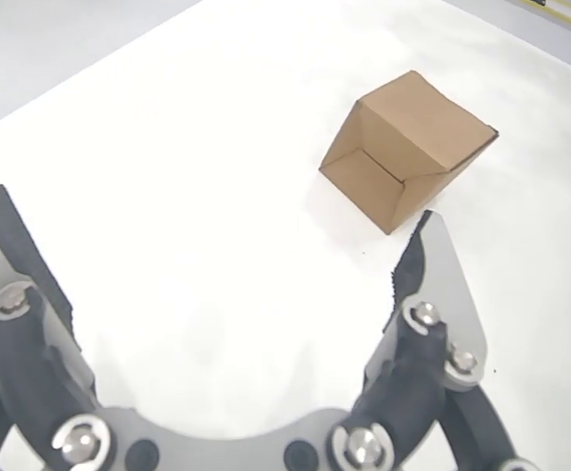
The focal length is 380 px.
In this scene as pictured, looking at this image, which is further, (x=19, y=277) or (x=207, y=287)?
(x=207, y=287)

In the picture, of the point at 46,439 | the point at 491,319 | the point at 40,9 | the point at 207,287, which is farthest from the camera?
the point at 40,9

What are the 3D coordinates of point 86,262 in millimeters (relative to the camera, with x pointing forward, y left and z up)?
(228, 128, -19)

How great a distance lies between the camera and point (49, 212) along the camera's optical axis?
237mm

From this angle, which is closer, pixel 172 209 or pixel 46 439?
pixel 46 439

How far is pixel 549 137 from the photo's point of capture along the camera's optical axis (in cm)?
47.4

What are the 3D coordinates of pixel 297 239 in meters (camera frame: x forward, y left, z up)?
(0.288, -0.008, -0.003)

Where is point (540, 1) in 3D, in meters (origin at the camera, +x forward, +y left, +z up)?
(2.453, -1.684, 1.530)

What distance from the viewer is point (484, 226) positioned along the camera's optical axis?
0.357 metres

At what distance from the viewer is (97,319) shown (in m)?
0.213

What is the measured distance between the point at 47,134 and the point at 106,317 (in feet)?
0.534

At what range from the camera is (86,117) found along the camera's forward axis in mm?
288

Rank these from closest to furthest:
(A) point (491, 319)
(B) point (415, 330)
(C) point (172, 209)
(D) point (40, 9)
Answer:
(B) point (415, 330) < (C) point (172, 209) < (A) point (491, 319) < (D) point (40, 9)

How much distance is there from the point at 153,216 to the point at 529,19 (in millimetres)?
2901

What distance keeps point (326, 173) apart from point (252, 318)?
149mm

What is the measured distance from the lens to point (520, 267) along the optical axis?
13.48 inches

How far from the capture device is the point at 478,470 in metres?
0.078

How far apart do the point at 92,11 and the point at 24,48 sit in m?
0.355

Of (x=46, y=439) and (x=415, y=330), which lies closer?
(x=46, y=439)

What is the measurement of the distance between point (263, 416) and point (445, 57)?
0.507 metres

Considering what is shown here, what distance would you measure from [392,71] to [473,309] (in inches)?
16.87

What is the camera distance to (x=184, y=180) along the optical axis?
28.5cm

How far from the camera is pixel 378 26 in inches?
20.06
